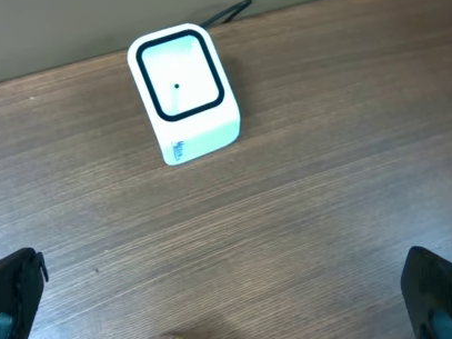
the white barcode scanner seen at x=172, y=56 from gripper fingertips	12 inches
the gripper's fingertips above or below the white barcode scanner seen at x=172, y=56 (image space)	below
